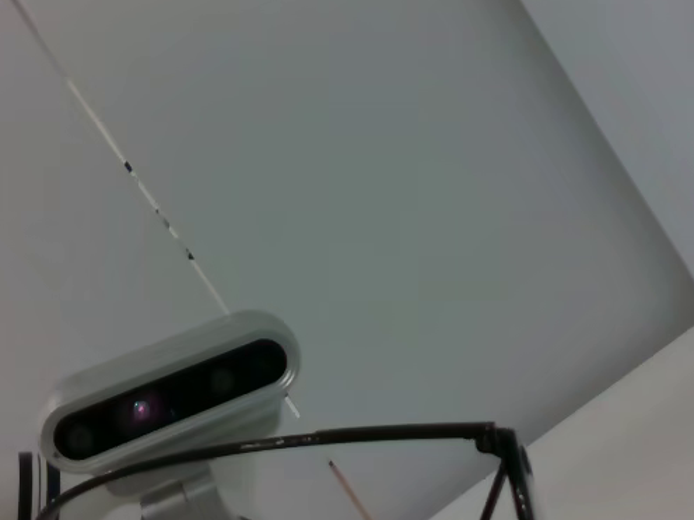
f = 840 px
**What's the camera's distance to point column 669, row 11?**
61.9 cm

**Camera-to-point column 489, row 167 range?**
73.6 cm

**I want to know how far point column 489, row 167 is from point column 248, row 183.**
20.9 cm

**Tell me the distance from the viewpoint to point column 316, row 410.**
70.2 cm

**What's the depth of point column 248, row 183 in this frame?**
68.6 cm

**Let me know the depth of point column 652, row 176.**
76.8 cm

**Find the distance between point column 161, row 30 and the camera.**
66.7 cm

